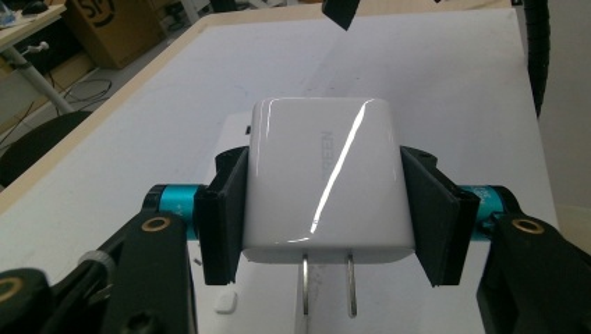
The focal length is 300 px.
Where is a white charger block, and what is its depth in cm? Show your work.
Position in the image: (326, 213)
Edge pixels: (248, 180), (403, 180)
Size in pixels = 403 - 248 = 155 px
Physical size: about 5.0 cm
Depth = focal length * physical size / size in pixels = 300 * 5.0 / 155 = 9.7 cm
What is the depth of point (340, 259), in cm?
9.4
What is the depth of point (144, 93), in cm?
47.0
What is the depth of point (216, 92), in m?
0.423
